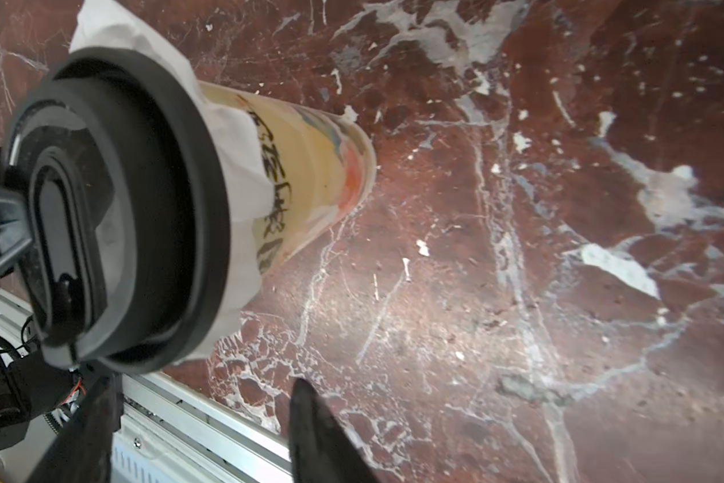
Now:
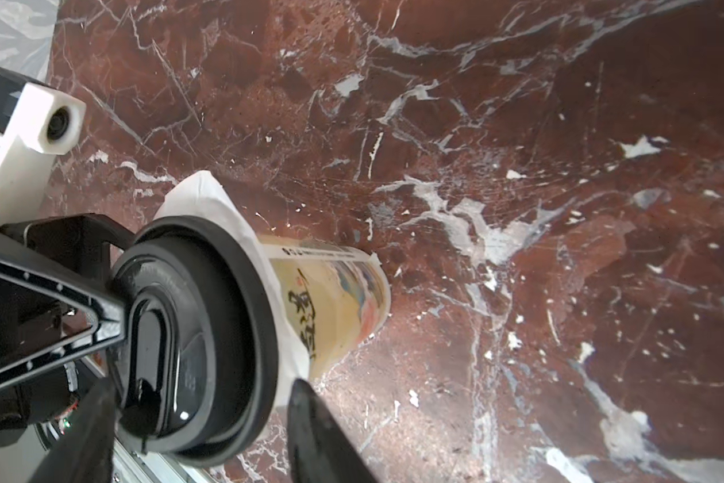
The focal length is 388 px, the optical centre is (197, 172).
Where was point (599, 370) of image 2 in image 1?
[625, 137]
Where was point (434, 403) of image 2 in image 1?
[446, 245]
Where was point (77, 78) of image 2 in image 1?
[3, 47]
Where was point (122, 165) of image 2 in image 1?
hidden
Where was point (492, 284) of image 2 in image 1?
[484, 88]
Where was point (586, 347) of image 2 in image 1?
[606, 115]
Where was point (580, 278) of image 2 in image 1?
[584, 39]
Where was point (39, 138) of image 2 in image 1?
out of view
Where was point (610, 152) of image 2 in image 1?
out of view
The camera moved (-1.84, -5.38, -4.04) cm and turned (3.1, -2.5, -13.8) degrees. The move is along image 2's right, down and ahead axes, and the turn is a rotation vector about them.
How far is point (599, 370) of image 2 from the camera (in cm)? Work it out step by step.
Same point in image 1: (625, 137)
Lens distortion: small, but non-square pixels can throw off triangulation
Estimated depth ≈ 19.4 cm
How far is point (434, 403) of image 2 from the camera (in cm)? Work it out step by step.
Same point in image 1: (446, 245)
Lens distortion: small, but non-square pixels can throw off triangulation
Estimated depth ≈ 23.8 cm
